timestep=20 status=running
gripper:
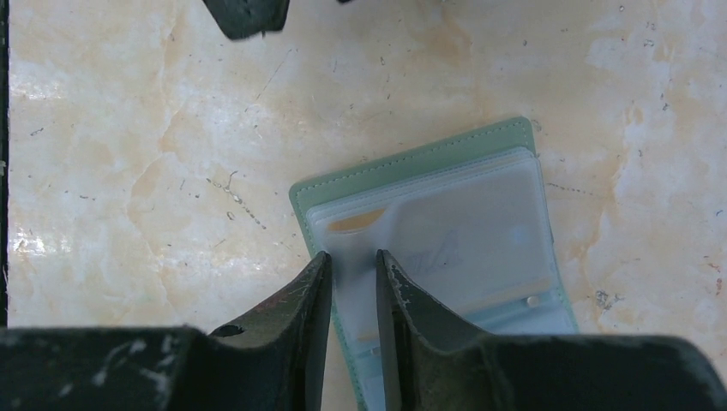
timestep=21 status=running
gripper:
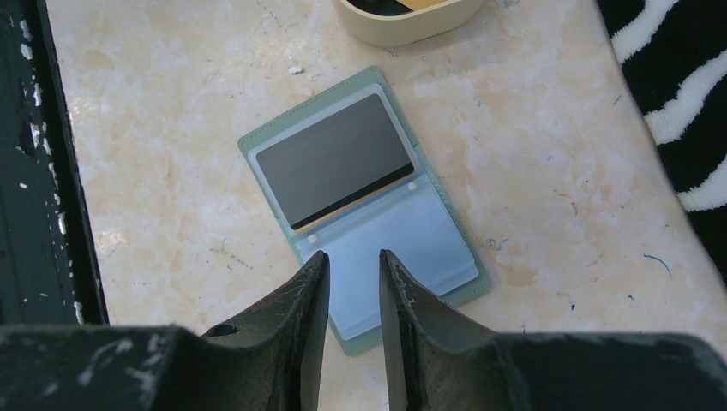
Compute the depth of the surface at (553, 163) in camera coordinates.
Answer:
232 mm.
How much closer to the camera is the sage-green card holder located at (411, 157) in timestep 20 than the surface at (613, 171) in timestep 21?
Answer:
72 mm.
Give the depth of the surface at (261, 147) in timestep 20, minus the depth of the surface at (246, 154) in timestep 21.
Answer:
-85 mm.
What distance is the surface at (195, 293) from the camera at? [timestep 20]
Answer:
163 mm.
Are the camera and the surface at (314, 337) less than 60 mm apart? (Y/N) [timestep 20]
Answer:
N.
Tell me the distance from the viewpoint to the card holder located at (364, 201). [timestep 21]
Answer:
230 mm.
